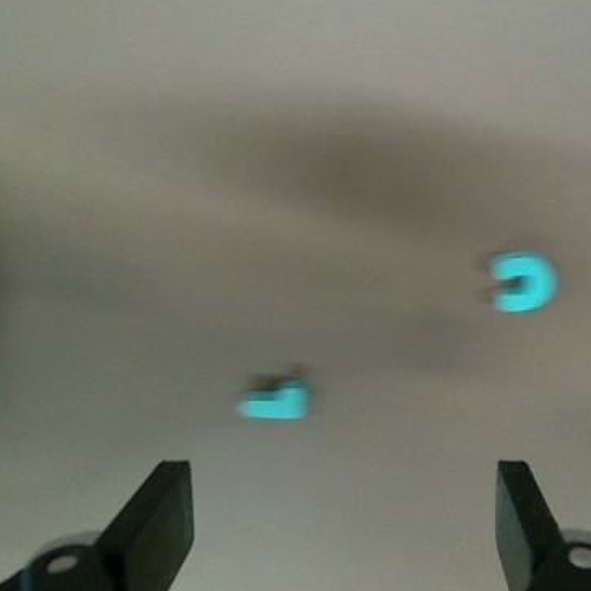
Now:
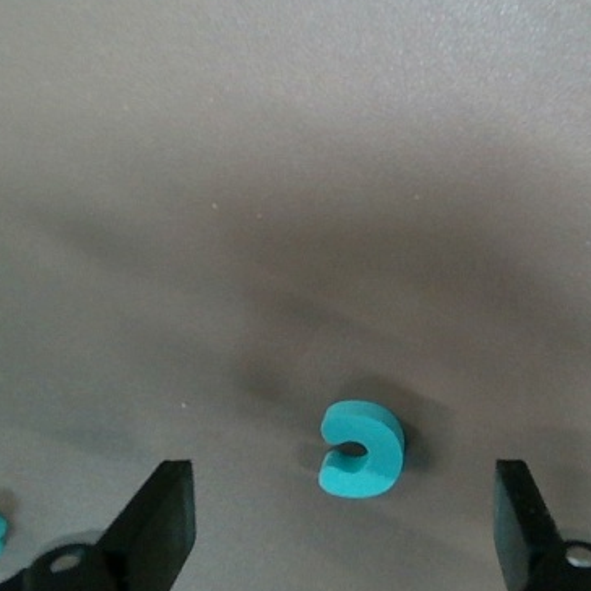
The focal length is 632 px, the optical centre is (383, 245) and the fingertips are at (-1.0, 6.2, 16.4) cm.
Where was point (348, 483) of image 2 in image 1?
[519, 300]
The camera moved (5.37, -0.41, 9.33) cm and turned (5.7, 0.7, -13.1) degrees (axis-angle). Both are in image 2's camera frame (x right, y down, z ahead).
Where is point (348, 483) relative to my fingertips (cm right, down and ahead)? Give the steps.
In image 1: (519, 300)
Lens distortion: small
With the camera's turn undone = (519, 300) rotated by (-5.7, -0.7, 13.1) degrees = (490, 392)
Parallax in x = 490 - 348 = 142 px
Pixels from centre = 490 - 383 = 107 px
Depth = (focal length * move right - pixels from centre * move ahead) / parallax = (632 * 5.37 - 107 * 9.33) / 142 = (3393.84 - 998.31) / 142 = 2395.53 / 142 = 16.9 cm
Right of the camera = (x - centre x) * depth / focal length = (348 - 383) * 16.9 / 632 = -0.9 cm
Down from the camera = (y - centre y) * depth / focal length = (483 - 245) * 16.9 / 632 = 6.4 cm
From the fingertips = (right, down, depth) - fingertips = (-0.9, 6.4, 16.9) - (-1.0, 6.2, 16.4) = (0.1, 0.2, 0.5) cm
Would closing now pinch that exact spot? yes
